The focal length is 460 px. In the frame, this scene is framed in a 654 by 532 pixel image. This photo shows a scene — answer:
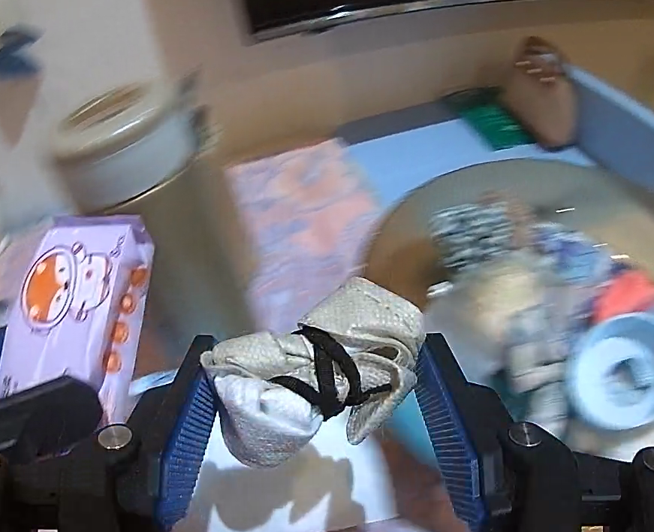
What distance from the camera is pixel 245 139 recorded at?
52.7 centimetres

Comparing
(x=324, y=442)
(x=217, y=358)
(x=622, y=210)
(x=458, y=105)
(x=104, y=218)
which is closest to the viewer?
(x=217, y=358)

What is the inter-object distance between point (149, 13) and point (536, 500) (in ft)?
1.621

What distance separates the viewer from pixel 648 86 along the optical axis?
0.636 meters

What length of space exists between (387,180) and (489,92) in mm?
219

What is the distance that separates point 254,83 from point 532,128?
31.7 cm

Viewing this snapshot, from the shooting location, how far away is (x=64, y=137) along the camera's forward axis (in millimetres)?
168

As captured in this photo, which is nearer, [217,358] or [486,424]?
[486,424]

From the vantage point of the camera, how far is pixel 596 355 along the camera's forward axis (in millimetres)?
225

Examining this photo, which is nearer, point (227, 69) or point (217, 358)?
point (217, 358)

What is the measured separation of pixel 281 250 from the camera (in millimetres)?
389

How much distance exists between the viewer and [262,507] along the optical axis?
0.238 metres

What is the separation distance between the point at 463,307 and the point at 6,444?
213 millimetres

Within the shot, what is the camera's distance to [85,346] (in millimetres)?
112

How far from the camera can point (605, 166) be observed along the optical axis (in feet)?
1.386

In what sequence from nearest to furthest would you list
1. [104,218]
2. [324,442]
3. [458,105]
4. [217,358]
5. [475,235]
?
1. [217,358]
2. [104,218]
3. [324,442]
4. [475,235]
5. [458,105]

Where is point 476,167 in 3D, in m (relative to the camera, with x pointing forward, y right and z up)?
(0.324, 0.110, 0.070)

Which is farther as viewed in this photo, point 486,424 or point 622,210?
point 622,210

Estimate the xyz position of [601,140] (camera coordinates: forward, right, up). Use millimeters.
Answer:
(414, 290, 125)

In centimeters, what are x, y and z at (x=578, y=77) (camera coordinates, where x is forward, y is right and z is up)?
(41.4, 27.1, 19.5)

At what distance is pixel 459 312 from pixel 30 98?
480mm

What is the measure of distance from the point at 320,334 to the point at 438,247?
0.222 metres

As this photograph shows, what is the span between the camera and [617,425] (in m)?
0.199
